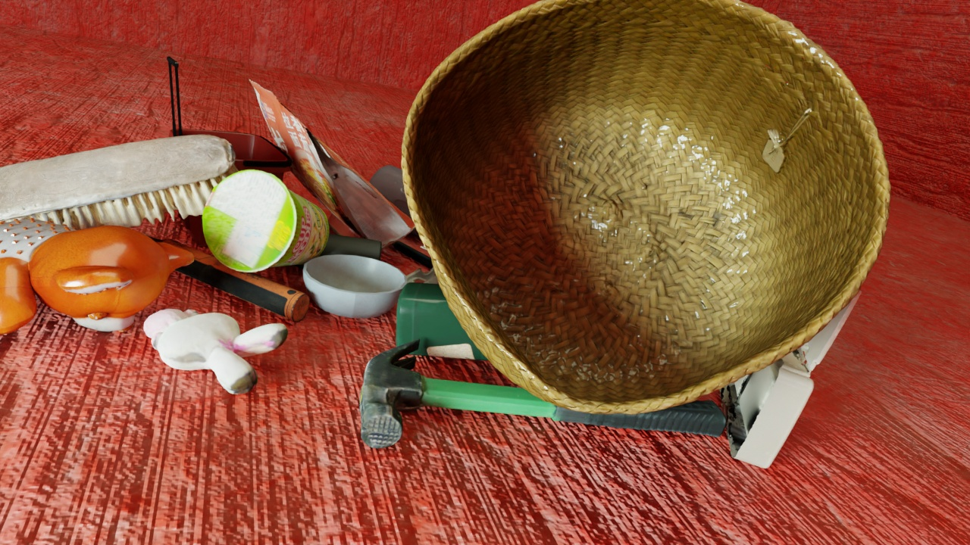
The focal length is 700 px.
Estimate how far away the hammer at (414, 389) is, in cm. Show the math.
Edge pixels: (361, 423), (720, 409)
True span across the line of sight ≈ 30.7 cm
Span in the image = √((720 − 361)² + (423 − 409)²) = 359 px
Distance from the camera = focal length × true span / span in the image = 700 × 30.7 / 359 = 59.9 cm
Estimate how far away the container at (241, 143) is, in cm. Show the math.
Edge pixels: (166, 57), (291, 164)
True span across the line of sight ≈ 19.6 cm
Span in the image = √((291 − 166)² + (164 − 57)²) = 165 px
Distance from the camera = focal length × true span / span in the image = 700 × 19.6 / 165 = 83.2 cm
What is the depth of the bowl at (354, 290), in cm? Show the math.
Edge pixels: (303, 281), (406, 281)
True span across the line of sight ≈ 10.7 cm
Span in the image = 406 − 303 = 103 px
Distance from the camera = focal length × true span / span in the image = 700 × 10.7 / 103 = 72.7 cm
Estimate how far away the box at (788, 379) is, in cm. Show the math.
Edge pixels: (858, 294), (762, 468)
True span across the line of sight ≈ 17.4 cm
Span in the image = √((858 − 762)² + (468 − 294)²) = 199 px
Distance from the camera = focal length × true span / span in the image = 700 × 17.4 / 199 = 61.2 cm
